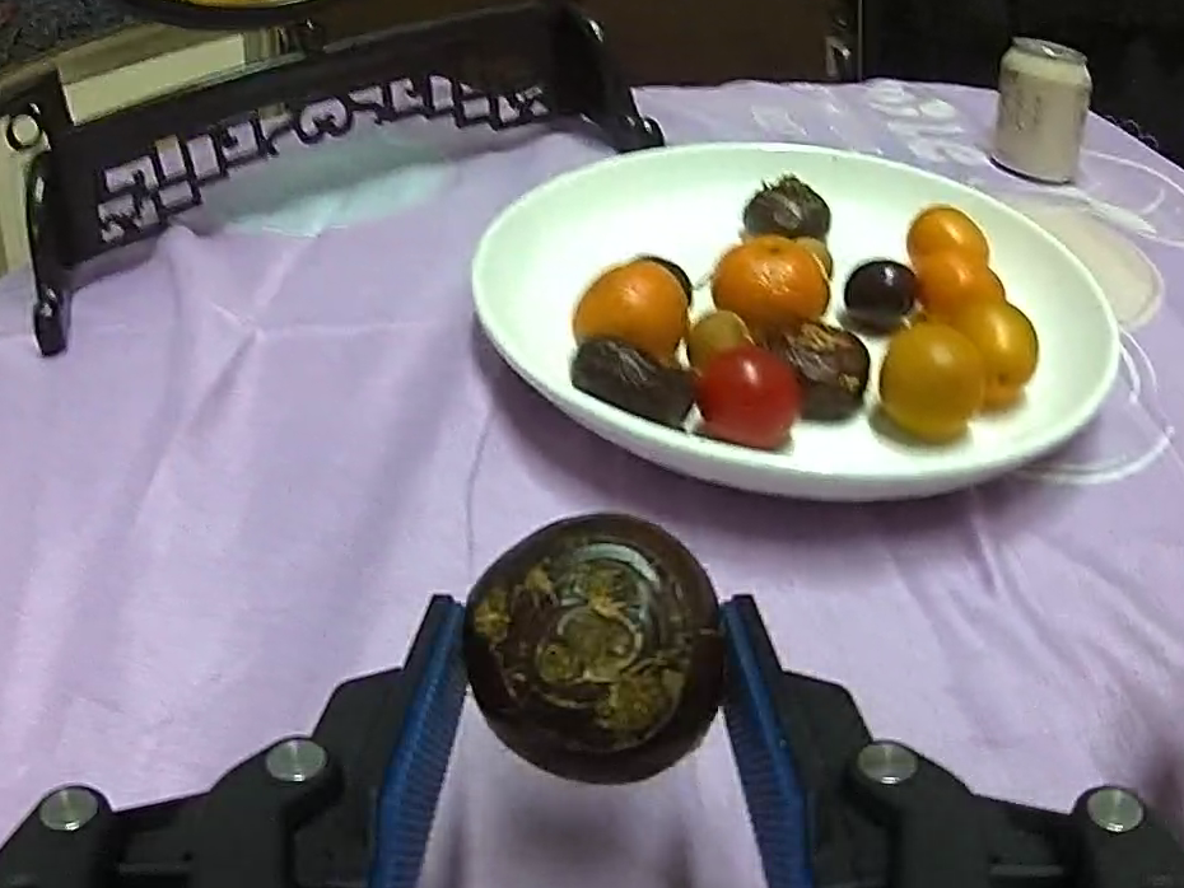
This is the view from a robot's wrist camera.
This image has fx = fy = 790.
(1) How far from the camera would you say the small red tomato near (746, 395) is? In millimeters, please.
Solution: about 232 millimeters
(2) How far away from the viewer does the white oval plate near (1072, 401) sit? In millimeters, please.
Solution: about 228 millimeters
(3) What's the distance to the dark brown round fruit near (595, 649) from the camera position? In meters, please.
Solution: about 0.104 meters
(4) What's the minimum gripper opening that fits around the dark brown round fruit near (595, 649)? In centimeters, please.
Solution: about 3.7 centimeters
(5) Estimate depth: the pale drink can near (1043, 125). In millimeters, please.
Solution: about 425 millimeters
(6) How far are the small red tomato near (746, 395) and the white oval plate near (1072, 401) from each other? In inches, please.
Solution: about 4.6 inches
